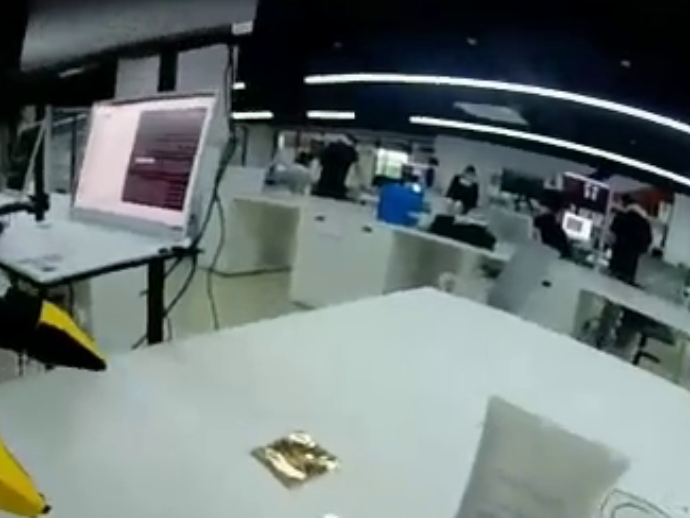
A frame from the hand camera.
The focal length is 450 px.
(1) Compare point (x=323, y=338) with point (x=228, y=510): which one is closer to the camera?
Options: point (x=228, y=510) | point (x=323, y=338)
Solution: point (x=228, y=510)
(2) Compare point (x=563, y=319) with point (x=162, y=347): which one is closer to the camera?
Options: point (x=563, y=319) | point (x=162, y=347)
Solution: point (x=162, y=347)
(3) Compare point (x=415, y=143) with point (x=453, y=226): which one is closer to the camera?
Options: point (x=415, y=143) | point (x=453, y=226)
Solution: point (x=453, y=226)
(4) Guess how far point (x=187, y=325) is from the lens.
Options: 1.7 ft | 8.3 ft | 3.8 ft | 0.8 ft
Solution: 8.3 ft
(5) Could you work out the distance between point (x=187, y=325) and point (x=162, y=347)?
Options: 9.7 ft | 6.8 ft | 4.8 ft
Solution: 6.8 ft
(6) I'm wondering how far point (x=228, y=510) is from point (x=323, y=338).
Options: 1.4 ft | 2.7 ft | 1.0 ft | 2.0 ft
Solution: 1.4 ft
